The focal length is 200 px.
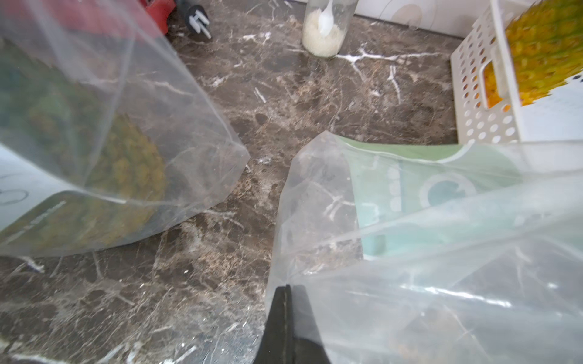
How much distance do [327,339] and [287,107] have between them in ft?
0.80

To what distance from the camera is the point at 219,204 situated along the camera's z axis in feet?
0.75

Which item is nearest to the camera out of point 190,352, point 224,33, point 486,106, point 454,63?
point 190,352

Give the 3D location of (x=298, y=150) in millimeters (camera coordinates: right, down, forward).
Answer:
(13, -37, 260)

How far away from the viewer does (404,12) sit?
38.3cm

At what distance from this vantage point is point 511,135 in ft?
0.70

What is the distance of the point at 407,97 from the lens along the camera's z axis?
0.31 m

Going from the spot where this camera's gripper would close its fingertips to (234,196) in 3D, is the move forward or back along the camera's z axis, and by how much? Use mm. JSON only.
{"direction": "forward", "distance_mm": 138}

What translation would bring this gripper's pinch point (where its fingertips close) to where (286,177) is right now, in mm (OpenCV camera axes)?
(-3, -55, 151)

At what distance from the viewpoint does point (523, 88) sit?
26.0 cm

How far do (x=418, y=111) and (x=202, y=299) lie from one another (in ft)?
1.19

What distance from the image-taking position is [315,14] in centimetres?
27.3

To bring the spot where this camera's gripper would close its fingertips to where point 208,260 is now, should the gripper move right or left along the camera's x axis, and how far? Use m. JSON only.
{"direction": "left", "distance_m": 0.082}

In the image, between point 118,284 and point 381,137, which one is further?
point 381,137

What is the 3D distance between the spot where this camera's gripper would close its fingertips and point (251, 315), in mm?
130

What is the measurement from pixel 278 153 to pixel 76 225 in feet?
0.61

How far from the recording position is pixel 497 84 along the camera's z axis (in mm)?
238

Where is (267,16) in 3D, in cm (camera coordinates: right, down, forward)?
(-3.4, -25.1, 32.9)

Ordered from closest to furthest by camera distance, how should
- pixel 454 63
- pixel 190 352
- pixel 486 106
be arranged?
pixel 190 352 → pixel 486 106 → pixel 454 63

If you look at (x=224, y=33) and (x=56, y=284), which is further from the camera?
(x=224, y=33)

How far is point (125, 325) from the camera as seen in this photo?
18.4cm

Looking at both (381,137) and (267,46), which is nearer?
(381,137)

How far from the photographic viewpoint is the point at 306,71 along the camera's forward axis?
0.993 ft

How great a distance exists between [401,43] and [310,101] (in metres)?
0.21

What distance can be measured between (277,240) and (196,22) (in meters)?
0.29

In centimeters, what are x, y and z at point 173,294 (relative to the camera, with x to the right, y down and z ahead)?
(-11.1, 10.2, 19.6)

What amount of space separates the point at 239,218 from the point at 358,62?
28.6 centimetres
